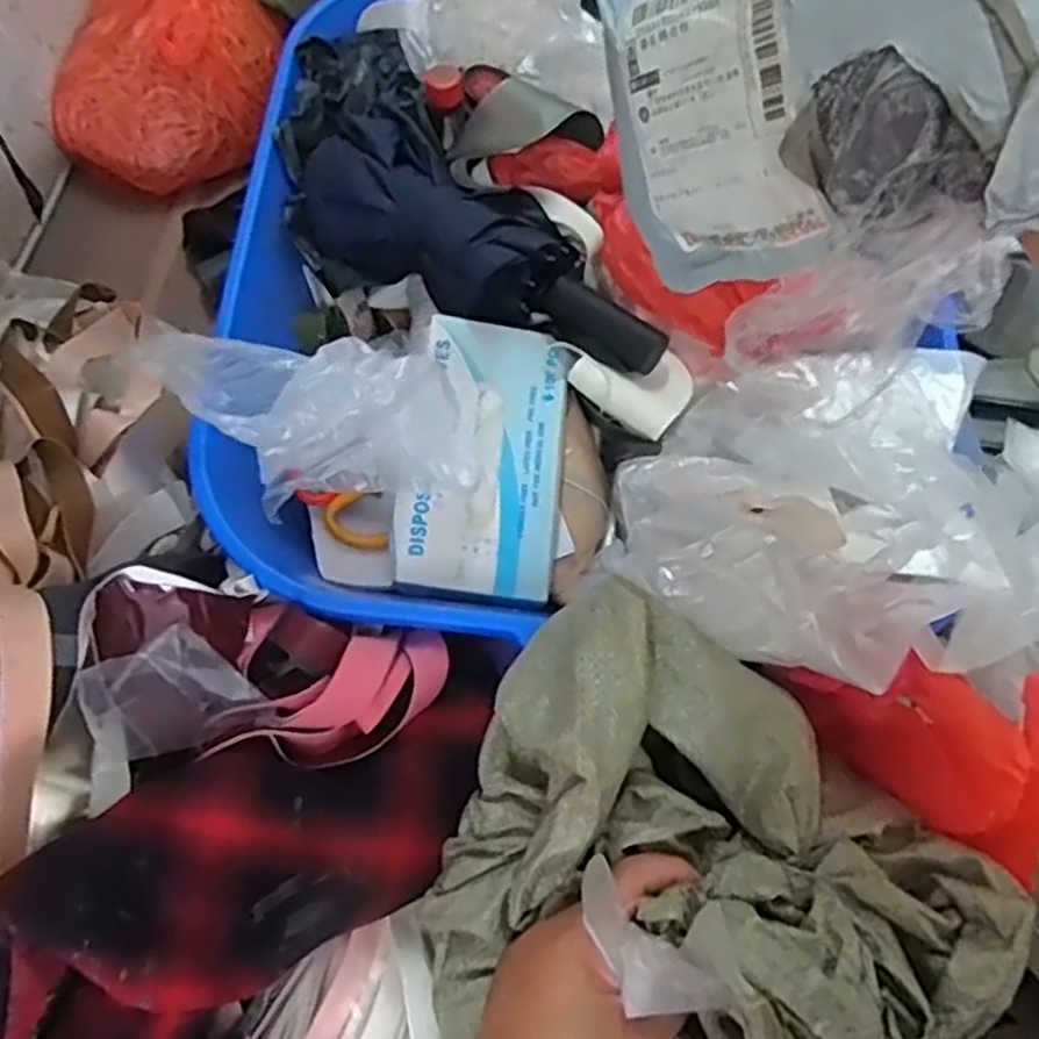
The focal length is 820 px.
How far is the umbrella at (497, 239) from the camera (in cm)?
61.6
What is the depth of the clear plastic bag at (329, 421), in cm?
53.1
